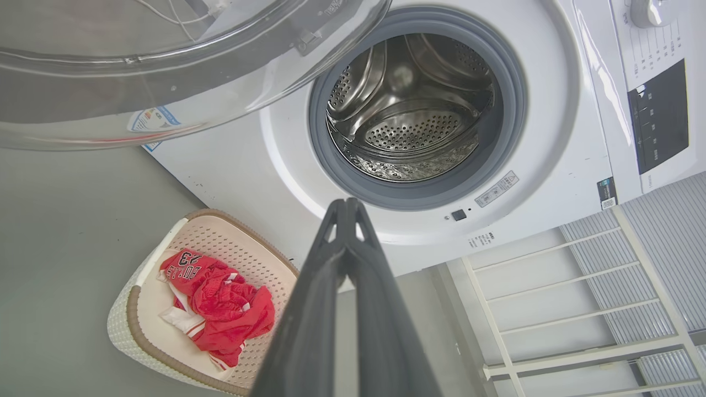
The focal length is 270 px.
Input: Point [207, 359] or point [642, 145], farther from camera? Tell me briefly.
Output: Given point [207, 359] and point [642, 145], the farther one from the lens is point [207, 359].
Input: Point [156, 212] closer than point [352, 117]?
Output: Yes.
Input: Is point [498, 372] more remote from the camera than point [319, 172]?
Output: Yes.
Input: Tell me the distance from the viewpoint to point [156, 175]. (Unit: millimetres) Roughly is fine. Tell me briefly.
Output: Point [156, 175] appears at a camera distance of 559 mm.
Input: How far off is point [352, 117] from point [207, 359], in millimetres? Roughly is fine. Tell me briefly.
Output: The Euclidean distance from point [207, 359] to point [352, 117] measures 706 mm.
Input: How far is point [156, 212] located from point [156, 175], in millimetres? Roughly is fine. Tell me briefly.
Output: Measured point to point, point [156, 212] and point [156, 175] are 84 mm apart.
